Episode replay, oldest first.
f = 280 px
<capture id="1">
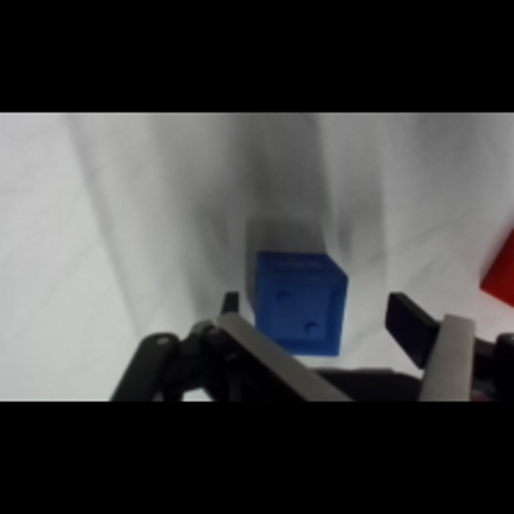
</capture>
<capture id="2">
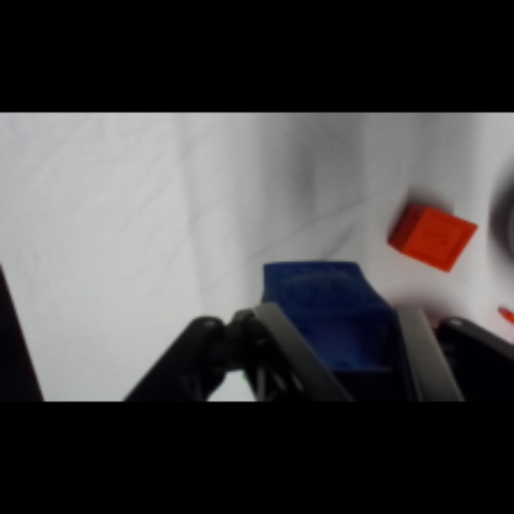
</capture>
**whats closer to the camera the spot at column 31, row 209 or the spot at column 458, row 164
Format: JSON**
{"value": "spot at column 458, row 164"}

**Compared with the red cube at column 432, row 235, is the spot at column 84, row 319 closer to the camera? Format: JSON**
{"value": false}

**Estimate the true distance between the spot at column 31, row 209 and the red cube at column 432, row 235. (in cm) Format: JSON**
{"value_cm": 52.8}

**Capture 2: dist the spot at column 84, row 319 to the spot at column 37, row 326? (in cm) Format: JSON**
{"value_cm": 8.6}

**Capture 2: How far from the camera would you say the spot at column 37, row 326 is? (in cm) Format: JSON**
{"value_cm": 45.0}

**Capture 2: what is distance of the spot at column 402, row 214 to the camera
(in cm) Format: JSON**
{"value_cm": 33.8}

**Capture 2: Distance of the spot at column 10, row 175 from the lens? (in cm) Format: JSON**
{"value_cm": 39.5}

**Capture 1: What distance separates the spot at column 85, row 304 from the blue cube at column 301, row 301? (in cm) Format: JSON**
{"value_cm": 17.8}

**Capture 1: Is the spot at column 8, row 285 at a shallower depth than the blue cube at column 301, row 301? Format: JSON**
{"value": false}

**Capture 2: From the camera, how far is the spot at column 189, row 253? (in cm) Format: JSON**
{"value_cm": 38.6}

